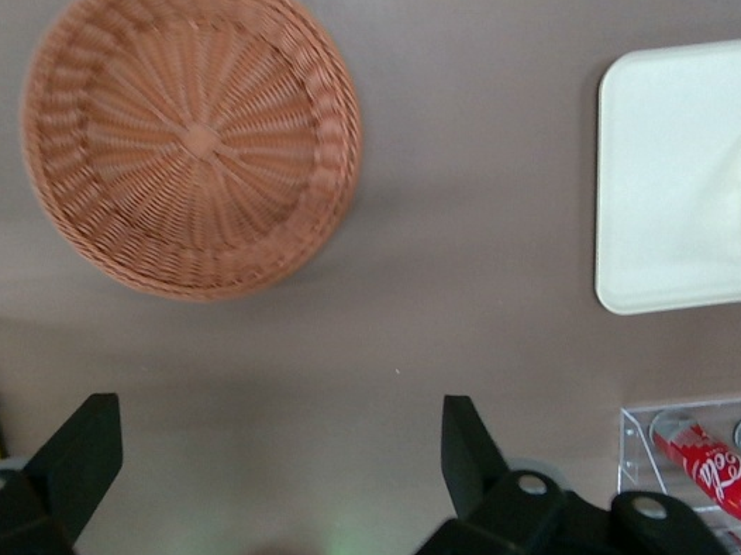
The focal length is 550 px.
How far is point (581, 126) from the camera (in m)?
0.531
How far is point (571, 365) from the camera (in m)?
0.598
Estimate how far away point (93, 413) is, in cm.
13.4
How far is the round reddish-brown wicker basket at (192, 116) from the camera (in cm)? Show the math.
Real size: about 29.0 cm
Edges: (23, 131), (359, 131)
Size in the image = 359 - 23 = 336 px
Depth = focal length * real size / size in the image = 550 * 29.0 / 336 = 47.5 cm
